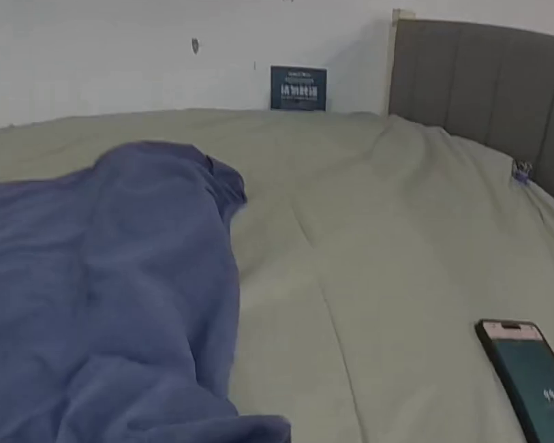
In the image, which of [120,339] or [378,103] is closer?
[120,339]

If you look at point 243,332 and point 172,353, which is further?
point 243,332

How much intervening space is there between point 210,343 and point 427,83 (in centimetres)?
94.4

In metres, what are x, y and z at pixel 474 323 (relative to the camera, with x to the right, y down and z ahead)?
(0.178, 0.077, 0.313)

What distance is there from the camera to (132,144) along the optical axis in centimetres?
43.2

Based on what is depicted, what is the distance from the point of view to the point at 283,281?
32.5 cm

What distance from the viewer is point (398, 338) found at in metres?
0.283

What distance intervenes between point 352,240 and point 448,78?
680mm

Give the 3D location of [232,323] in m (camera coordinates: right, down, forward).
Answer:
(-0.029, 0.068, 0.252)

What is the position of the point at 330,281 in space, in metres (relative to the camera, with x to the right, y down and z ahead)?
(0.047, 0.050, 0.334)

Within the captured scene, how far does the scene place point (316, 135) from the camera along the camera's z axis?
0.776 m

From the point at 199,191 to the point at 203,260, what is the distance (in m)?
0.104

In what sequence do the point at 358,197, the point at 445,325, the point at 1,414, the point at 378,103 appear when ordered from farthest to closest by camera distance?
the point at 378,103 > the point at 358,197 > the point at 445,325 > the point at 1,414

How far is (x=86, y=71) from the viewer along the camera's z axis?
3.310 feet

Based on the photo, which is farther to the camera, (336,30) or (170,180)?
(336,30)

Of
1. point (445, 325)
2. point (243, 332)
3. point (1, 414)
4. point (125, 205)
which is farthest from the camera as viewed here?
point (125, 205)

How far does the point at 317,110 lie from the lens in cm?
123.3

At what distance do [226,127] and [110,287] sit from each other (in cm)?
61.0

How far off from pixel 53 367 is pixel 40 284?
3.86 inches

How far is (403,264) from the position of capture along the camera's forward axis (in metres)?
0.374

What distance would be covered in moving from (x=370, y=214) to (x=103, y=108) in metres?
0.928

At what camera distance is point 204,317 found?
0.248 metres

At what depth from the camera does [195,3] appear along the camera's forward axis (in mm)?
1015
